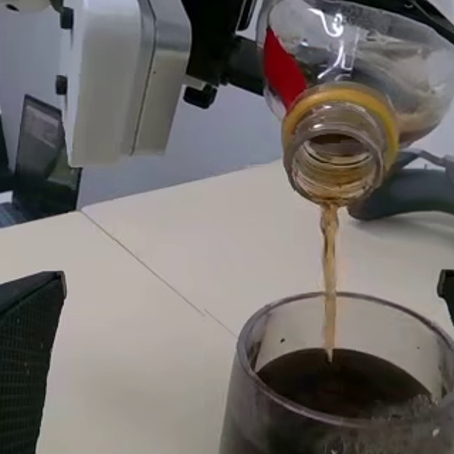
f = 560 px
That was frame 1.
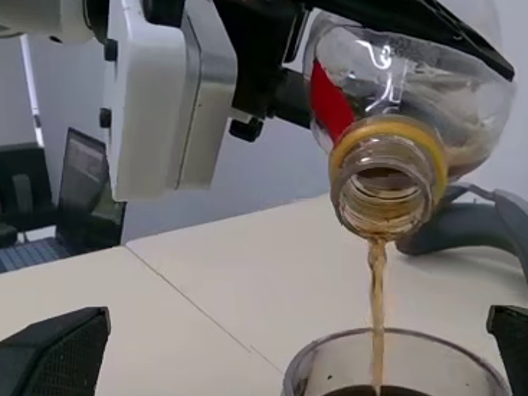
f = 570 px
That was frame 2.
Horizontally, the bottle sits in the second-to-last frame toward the right.
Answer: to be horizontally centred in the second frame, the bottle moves left.
